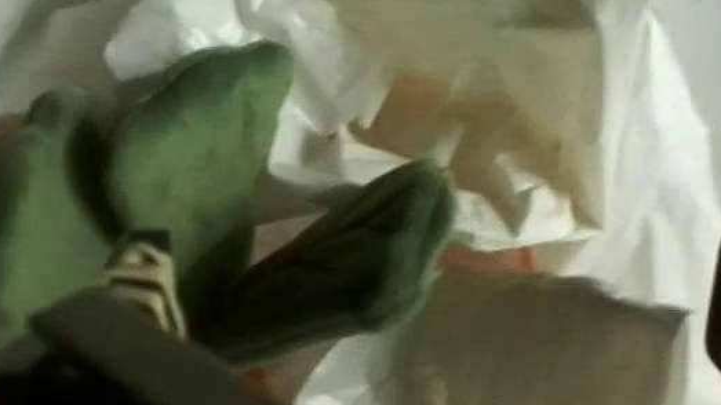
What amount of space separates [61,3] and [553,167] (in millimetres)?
151

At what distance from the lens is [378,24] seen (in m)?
0.31

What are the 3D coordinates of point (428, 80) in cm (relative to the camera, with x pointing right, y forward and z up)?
(2.0, 31.1, 3.7)

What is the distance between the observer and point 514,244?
11.63 inches

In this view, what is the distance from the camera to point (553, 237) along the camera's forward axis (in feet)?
0.99

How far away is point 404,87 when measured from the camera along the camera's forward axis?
1.028 feet

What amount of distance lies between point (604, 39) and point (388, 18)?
66mm

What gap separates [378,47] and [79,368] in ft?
0.70

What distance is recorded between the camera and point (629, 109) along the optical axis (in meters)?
0.30

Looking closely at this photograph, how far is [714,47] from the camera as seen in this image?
0.35 metres

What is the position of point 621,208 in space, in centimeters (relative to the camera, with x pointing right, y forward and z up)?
(7.9, 32.0, -0.1)

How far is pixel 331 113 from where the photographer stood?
1.003 ft

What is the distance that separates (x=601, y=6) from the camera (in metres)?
0.27

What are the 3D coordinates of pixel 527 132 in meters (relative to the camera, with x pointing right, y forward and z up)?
(0.048, 0.303, 0.021)

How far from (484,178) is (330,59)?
2.30 inches

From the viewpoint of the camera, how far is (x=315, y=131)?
30.1 cm

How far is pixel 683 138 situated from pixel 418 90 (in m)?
0.09
